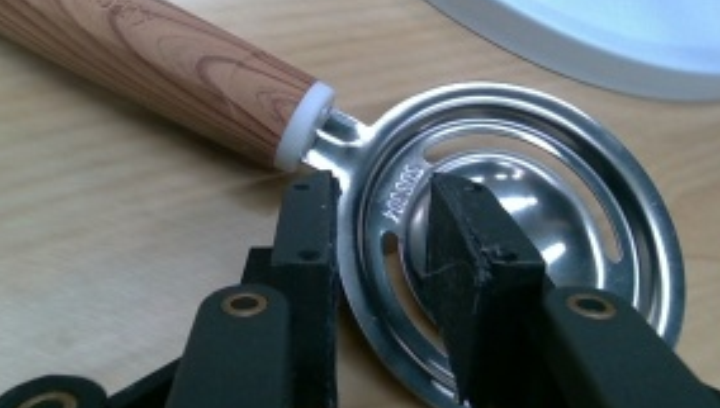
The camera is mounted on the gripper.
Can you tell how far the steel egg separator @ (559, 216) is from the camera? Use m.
0.123 m
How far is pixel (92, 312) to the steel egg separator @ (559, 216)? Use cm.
9.6 cm
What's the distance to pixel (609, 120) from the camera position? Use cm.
16.2 cm
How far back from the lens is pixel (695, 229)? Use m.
0.150 m
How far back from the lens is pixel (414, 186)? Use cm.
11.0 cm
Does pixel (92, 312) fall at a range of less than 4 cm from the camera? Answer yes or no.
no
